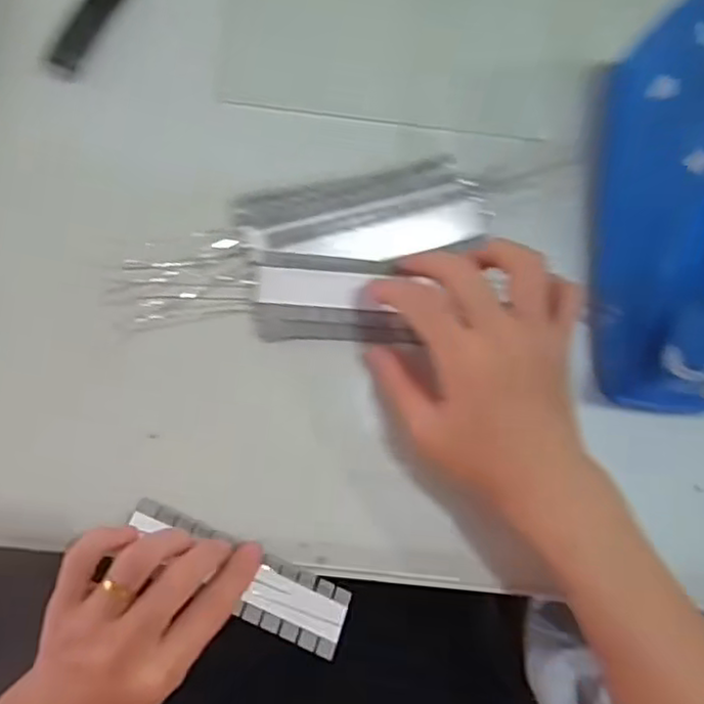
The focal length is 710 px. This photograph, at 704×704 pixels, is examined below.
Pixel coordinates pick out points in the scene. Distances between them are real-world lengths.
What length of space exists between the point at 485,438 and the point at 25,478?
24.7 centimetres

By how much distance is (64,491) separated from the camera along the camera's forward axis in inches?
14.84

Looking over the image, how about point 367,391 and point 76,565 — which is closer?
point 76,565

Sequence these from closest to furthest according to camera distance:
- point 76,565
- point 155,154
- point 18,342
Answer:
point 76,565 → point 18,342 → point 155,154

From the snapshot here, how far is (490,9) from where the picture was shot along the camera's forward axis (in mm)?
442

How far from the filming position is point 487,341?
1.167ft

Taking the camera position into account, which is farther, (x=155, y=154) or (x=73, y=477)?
(x=155, y=154)

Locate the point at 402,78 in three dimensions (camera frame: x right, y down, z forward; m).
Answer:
(0.028, -0.164, 0.441)

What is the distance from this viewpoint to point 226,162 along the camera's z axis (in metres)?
0.42

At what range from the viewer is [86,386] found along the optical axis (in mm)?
385

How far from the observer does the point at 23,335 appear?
38.0cm

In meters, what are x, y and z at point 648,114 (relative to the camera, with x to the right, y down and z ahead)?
(0.157, -0.127, 0.406)

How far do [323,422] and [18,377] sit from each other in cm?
17.2

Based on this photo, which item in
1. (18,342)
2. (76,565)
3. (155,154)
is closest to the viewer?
(76,565)

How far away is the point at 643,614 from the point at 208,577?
0.702 feet

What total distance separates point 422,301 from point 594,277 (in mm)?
122

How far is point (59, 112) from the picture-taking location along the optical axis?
410 millimetres

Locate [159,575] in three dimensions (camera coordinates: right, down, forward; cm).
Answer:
(-9.4, 10.8, 33.1)

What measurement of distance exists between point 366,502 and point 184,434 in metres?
0.11

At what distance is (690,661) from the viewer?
351mm

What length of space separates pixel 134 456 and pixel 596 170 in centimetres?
31.4

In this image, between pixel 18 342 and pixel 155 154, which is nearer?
pixel 18 342

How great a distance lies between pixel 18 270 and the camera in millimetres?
386
